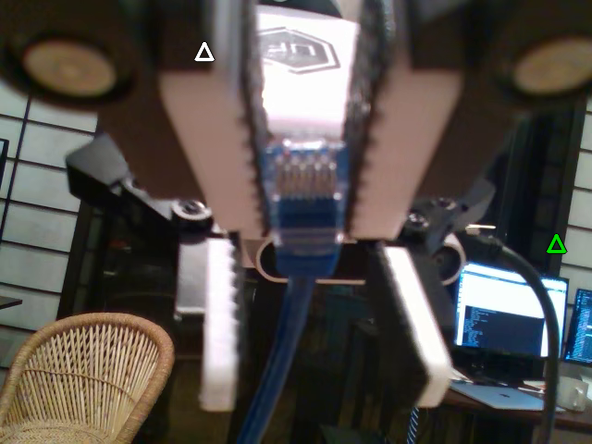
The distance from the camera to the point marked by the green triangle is 2386 millimeters.
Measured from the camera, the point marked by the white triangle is 73 millimeters away.
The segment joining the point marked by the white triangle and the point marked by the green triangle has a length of 2563 millimeters.
